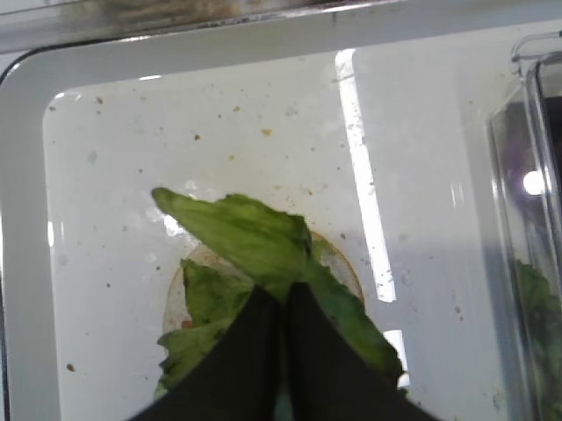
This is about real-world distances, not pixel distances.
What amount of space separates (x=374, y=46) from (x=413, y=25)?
0.065 ft

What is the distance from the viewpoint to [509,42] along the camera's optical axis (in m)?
0.21

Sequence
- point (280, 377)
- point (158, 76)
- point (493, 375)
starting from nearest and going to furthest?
point (280, 377) < point (493, 375) < point (158, 76)

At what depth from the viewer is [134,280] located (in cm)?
20.9

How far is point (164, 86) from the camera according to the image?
0.22 meters

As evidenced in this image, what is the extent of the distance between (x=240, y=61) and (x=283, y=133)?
0.141 feet

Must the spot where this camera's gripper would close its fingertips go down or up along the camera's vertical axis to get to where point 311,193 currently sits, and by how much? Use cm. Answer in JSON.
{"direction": "up", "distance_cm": 3.5}

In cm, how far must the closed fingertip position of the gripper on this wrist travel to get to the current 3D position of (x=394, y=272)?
9.9

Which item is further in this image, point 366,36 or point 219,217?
point 366,36

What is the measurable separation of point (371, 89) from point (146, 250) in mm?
136

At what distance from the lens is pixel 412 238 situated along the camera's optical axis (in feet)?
0.67

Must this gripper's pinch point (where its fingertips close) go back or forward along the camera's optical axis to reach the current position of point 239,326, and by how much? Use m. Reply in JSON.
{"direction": "back", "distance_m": 0.028}

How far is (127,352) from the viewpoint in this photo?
0.673 ft

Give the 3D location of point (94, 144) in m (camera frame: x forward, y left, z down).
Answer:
(0.217, 0.095, -0.027)

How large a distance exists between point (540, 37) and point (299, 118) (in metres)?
0.12

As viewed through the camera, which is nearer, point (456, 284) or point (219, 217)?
point (219, 217)

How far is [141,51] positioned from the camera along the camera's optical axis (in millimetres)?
210

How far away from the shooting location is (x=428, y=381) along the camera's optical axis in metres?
0.20

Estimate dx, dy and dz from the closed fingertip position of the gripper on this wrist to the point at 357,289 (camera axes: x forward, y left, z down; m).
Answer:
(0.078, -0.034, 0.010)

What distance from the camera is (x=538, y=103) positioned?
0.16m

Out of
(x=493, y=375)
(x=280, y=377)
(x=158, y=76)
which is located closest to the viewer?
(x=280, y=377)

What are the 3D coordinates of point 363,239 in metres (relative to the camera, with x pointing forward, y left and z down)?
(0.206, -0.038, 0.020)

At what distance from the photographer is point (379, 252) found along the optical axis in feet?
0.67

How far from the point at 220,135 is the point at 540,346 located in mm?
175

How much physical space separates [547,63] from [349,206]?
98 mm

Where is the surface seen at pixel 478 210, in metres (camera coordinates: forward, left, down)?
(0.205, -0.092, 0.006)
